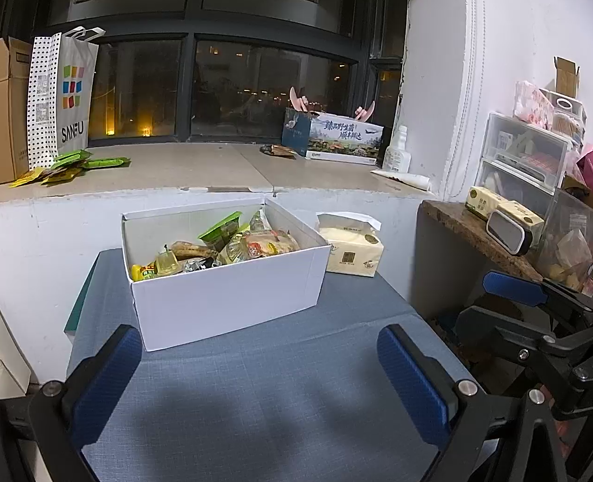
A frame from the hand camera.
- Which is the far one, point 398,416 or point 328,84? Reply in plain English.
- Point 328,84 is farther.
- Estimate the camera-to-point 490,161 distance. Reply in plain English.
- Approximately 80.0 centimeters.
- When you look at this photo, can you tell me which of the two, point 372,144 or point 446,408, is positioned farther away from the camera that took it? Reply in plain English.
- Probably point 372,144.
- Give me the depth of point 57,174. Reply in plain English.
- Point 57,174 sits about 47.8 centimeters away.
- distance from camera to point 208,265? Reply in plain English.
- The depth is 41.9 centimeters.
